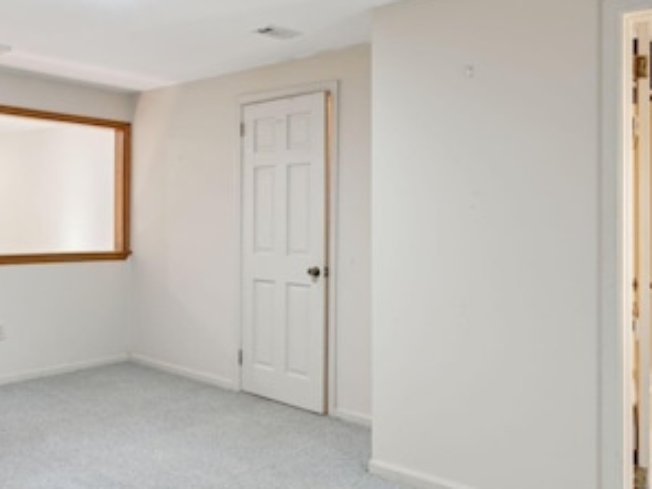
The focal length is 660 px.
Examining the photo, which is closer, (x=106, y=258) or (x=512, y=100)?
(x=512, y=100)

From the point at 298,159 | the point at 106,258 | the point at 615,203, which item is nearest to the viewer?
the point at 615,203

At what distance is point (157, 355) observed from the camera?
523cm

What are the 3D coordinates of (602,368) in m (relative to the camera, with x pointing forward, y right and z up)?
(2.84, 1.02, -0.47)

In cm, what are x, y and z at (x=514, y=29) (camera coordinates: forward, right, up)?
(295, 76, 90)

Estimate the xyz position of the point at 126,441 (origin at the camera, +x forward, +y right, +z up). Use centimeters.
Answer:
(354, -110, -109)

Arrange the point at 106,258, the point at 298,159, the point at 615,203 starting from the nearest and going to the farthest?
the point at 615,203
the point at 298,159
the point at 106,258

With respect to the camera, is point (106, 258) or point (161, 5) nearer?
point (161, 5)

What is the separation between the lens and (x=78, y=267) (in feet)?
16.5

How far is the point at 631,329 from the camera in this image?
288 cm

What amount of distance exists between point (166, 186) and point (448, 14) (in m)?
2.79

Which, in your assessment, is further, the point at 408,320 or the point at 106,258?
the point at 106,258

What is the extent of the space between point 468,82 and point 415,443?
1666 millimetres

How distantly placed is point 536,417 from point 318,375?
5.31 feet

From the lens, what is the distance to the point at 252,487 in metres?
3.09

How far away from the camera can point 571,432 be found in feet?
9.53

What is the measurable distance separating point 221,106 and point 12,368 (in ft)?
8.17

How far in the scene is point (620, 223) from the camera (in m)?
2.79

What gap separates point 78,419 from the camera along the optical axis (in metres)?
3.85

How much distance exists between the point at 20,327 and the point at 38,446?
5.04 ft

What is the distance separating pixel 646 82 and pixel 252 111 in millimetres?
2377

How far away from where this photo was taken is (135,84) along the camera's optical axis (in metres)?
5.01

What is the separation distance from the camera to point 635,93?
3083mm
